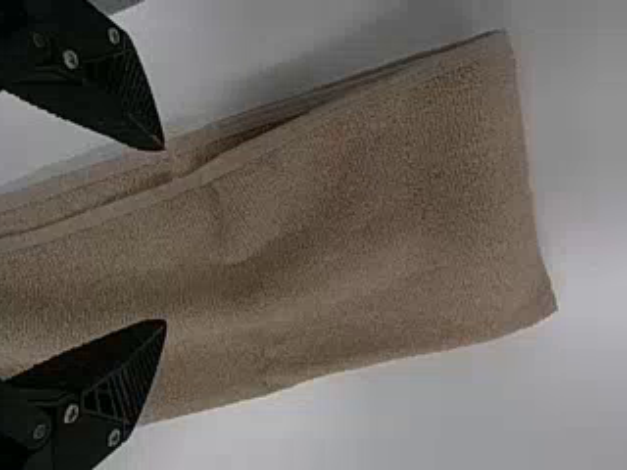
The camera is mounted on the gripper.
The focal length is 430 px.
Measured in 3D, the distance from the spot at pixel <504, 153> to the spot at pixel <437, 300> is 10 centimetres.
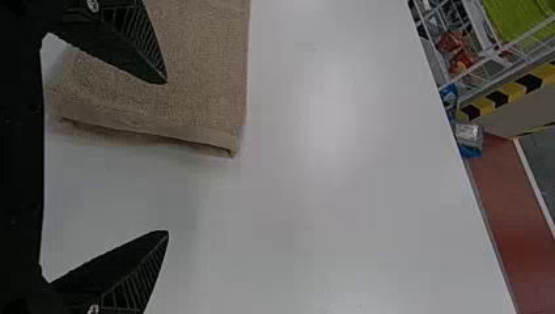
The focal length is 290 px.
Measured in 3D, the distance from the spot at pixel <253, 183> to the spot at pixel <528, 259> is 253 centimetres.
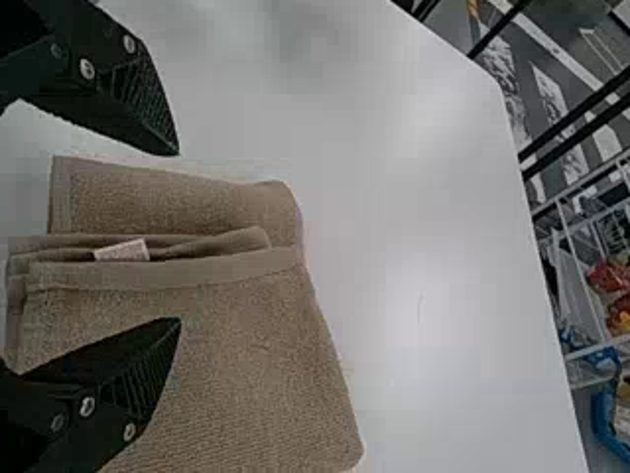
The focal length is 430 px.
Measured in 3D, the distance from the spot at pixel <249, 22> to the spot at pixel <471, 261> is 38 centimetres.
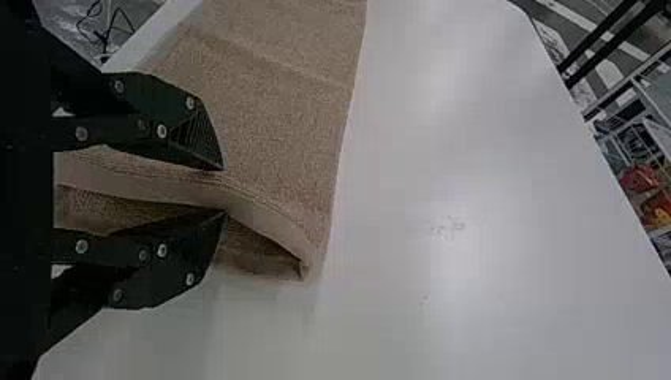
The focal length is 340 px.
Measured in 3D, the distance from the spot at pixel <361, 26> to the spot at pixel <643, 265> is 43 centimetres.
